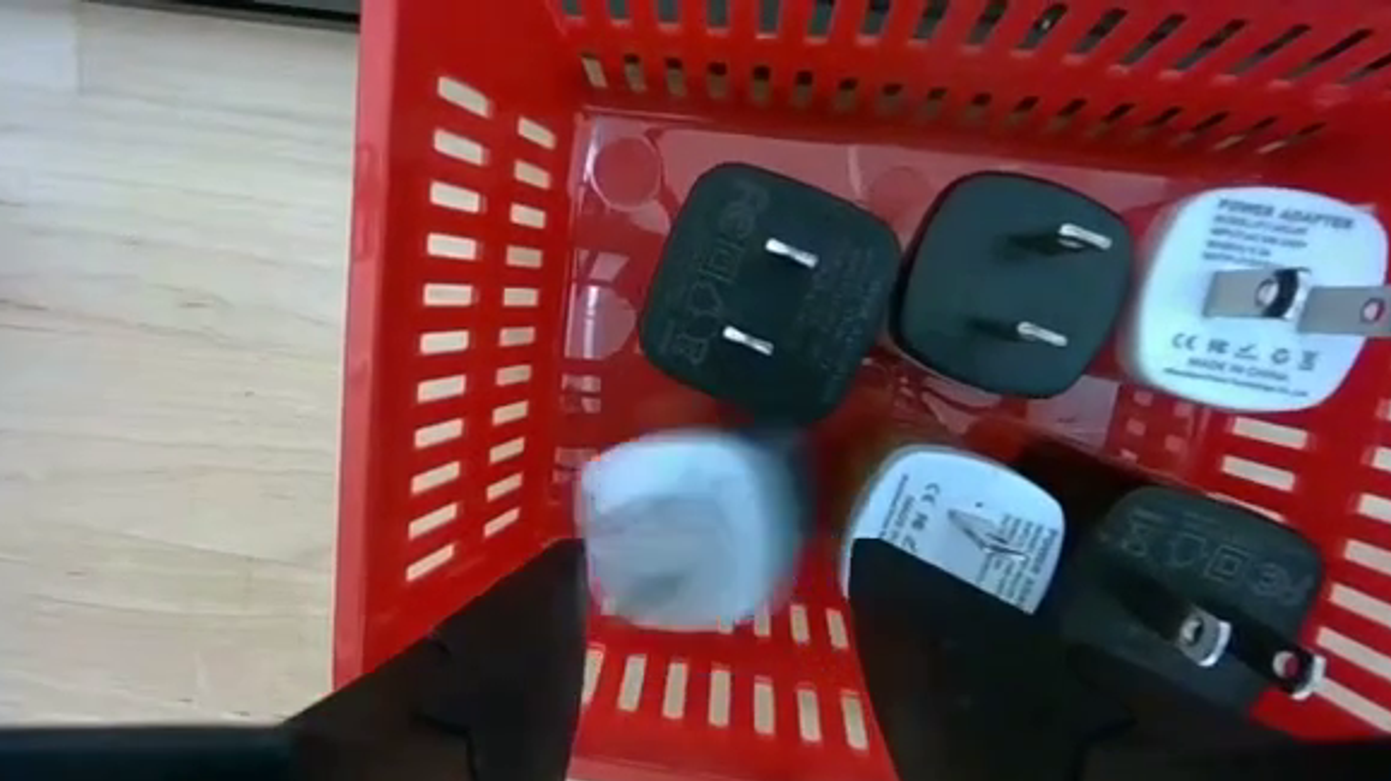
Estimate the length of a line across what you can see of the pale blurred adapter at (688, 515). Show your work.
True size ≈ 2.8 cm
Opposite edges: (683, 627), (693, 430)
Apparent size = √((693 − 683)² + (627 − 430)²) = 197 px
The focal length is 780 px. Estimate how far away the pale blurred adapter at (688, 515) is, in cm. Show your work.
Distance = focal length × true size / apparent size = 780 × 2.8 / 197 = 11.1 cm
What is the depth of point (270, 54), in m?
0.15
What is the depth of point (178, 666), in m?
0.18
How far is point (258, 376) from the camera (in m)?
0.17
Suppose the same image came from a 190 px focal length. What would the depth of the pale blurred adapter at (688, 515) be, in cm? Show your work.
Distance = focal length × true size / apparent size = 190 × 2.8 / 197 = 2.7 cm
